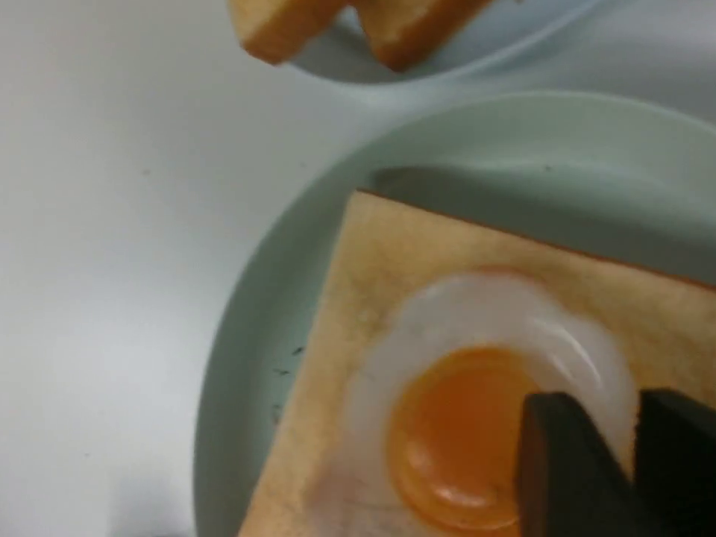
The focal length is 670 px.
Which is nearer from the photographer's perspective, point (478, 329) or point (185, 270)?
point (478, 329)

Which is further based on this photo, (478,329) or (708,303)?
(478,329)

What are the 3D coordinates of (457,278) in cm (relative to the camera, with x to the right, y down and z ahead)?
(2.4, 0.2, 16.2)

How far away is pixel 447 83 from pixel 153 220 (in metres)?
0.148

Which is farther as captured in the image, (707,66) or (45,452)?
(45,452)

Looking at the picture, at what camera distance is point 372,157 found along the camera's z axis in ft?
0.630

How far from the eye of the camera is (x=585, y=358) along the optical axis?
143mm

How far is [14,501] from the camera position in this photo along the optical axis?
0.327m

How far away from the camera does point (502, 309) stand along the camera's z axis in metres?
0.154

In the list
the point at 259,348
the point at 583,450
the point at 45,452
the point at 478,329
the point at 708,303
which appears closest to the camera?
the point at 583,450

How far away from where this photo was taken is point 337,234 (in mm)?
207

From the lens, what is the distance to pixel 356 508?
16.2cm

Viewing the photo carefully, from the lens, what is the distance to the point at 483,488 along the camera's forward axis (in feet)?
0.466

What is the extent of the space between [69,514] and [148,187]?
0.490ft

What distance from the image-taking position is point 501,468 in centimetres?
14.1

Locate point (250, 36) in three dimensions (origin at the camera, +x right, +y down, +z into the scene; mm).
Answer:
(-28, -61, 179)

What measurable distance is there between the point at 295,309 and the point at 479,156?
0.075m

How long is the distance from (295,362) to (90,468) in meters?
0.133

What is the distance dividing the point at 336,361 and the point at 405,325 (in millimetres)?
29

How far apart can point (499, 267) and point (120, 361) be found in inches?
7.45

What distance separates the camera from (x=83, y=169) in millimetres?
322

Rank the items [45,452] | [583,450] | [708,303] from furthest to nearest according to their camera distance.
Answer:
[45,452] → [708,303] → [583,450]

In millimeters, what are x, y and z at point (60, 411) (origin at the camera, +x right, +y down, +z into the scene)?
(-139, 67, 311)
